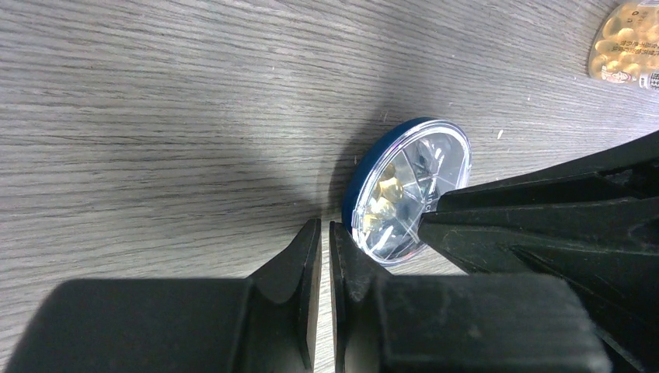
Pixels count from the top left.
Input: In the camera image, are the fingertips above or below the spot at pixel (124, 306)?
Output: Above
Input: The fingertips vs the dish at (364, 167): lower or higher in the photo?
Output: Lower
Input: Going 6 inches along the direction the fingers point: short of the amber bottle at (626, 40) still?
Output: No
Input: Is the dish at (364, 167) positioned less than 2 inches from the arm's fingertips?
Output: Yes
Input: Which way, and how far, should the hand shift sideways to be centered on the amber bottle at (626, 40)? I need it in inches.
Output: right: 7.7
